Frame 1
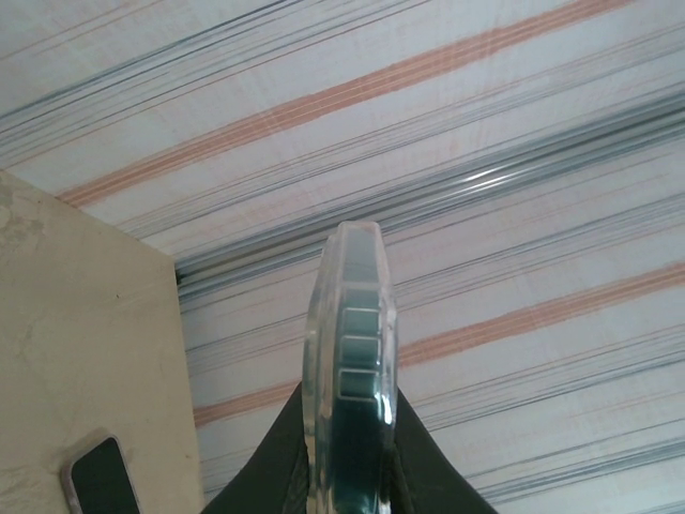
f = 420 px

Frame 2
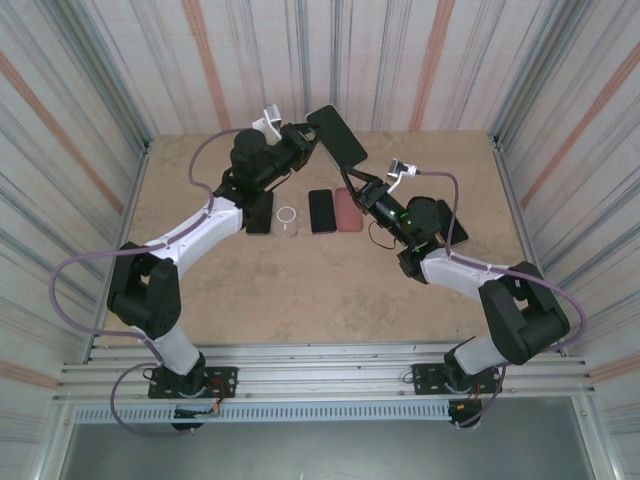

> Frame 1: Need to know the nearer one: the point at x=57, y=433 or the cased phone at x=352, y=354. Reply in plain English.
Measured from the camera, the closer of the point at x=57, y=433 and the cased phone at x=352, y=354 is the cased phone at x=352, y=354.
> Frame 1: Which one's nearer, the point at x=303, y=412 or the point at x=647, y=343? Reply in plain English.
Of the point at x=303, y=412 and the point at x=647, y=343, the one in front from the camera's view is the point at x=303, y=412.
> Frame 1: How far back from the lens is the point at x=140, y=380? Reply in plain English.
The range from the camera to the point at x=140, y=380 is 562 mm.
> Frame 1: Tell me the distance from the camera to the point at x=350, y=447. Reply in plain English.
By my estimate, the point at x=350, y=447 is 69 mm from the camera.
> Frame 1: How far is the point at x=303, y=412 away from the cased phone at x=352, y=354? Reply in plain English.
The estimated distance from the cased phone at x=352, y=354 to the point at x=303, y=412 is 15 mm.
